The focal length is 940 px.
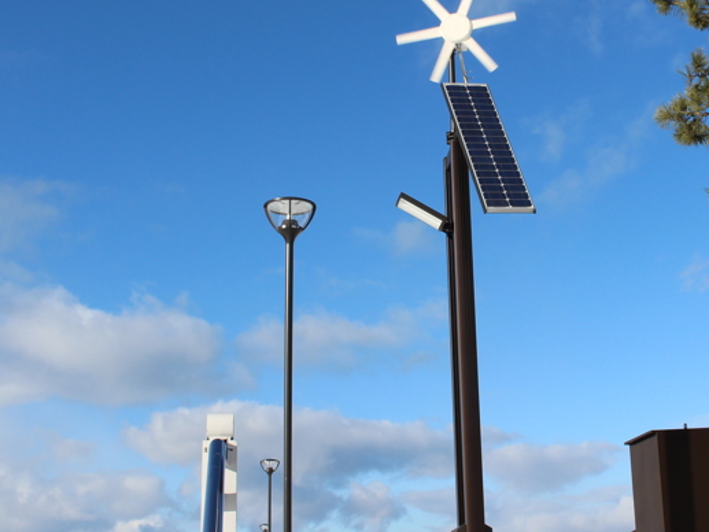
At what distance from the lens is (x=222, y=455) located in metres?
4.86

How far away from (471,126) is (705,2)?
11.2ft

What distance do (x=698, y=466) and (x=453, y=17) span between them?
6.42 metres

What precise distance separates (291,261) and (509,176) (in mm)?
3304

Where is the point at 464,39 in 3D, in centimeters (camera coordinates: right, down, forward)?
(143, -297, 1211)

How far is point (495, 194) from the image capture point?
991cm

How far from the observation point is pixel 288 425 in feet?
37.2

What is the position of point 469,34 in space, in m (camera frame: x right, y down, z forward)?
(1.51, -3.04, 12.13)

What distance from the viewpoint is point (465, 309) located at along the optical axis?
994 centimetres

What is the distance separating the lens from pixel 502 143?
34.3ft

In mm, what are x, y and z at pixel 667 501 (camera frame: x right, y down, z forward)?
(3117, 2346, 9284)

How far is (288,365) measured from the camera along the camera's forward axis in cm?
1166

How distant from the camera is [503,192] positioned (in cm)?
993

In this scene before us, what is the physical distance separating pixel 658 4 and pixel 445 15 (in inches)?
111

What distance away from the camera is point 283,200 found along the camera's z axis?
12.1 m

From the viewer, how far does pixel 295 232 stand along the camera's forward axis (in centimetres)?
1220

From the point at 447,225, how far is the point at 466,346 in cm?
143
